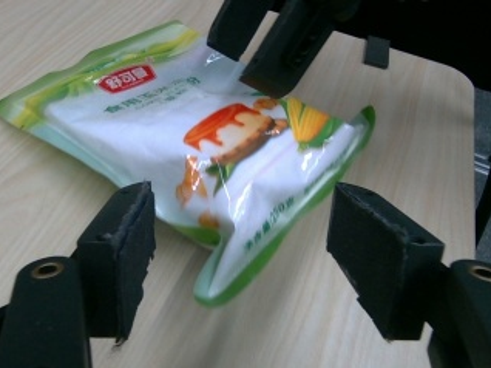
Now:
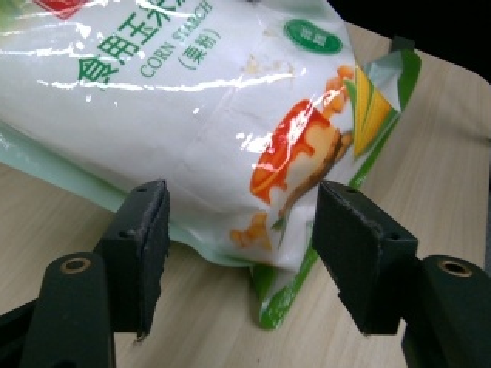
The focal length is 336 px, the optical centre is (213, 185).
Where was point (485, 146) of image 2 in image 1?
[467, 133]
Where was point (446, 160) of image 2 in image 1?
[430, 152]
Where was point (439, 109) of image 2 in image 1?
[419, 101]
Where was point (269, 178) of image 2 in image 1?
moved
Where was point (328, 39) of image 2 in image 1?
moved
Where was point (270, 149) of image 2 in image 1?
moved
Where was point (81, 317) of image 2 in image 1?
on the gripper
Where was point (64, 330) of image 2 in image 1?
on the gripper
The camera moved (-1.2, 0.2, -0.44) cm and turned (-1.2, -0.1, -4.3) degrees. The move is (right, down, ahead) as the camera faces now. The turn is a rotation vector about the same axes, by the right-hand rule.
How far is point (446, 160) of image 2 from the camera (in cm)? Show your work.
In image 1: (430, 152)
Lens distortion: small
Without the rotation = (430, 152) rotated by (1.2, 0.1, 4.3) degrees = (433, 161)
Disparity in x = 433 - 446 = -13 px
Pixels from centre = 433 - 213 = 220 px
Depth = (focal length · move right - pixels from centre · move ahead) / disparity = (336 · (-1.2) - 220 · (-0.44)) / (-13) = (-403.2 - (-96.8)) / (-13) = -306.4 / (-13) = 23.6 cm
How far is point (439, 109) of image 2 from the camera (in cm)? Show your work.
In image 1: (419, 101)
Lens distortion: small
Without the rotation = (419, 101) rotated by (1.2, 0.1, 4.3) degrees = (427, 109)
Disparity in x = 427 - 439 = -12 px
Pixels from centre = 427 - 213 = 214 px
Depth = (focal length · move right - pixels from centre · move ahead) / disparity = (336 · (-1.2) - 214 · (-0.44)) / (-12) = (-403.2 - (-94.16)) / (-12) = -309.04 / (-12) = 25.8 cm
